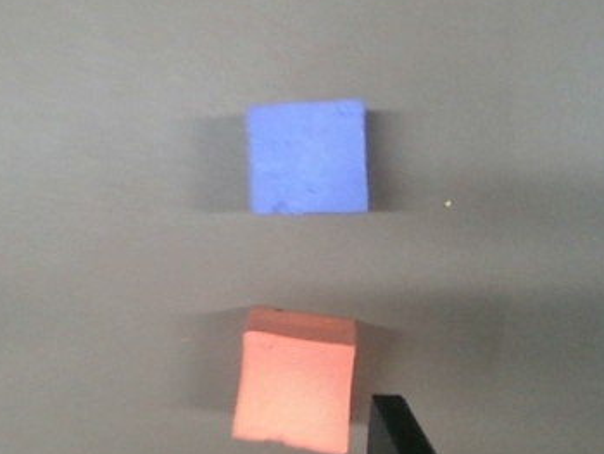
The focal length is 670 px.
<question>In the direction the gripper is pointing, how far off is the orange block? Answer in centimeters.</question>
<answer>19.4</answer>
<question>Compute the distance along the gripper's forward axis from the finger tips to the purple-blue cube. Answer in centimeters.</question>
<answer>19.7</answer>
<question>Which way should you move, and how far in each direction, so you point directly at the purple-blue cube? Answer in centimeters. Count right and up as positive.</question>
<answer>[5.9, 6.2]</answer>
